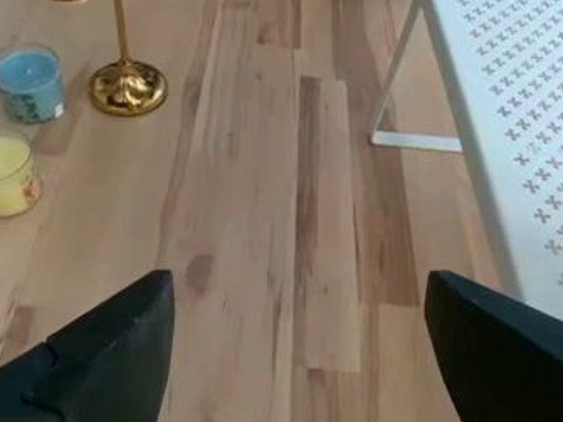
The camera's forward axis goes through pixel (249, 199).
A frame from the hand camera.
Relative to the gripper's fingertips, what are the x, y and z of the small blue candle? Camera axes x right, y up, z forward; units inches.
[-7.7, 4.9, 12.7]
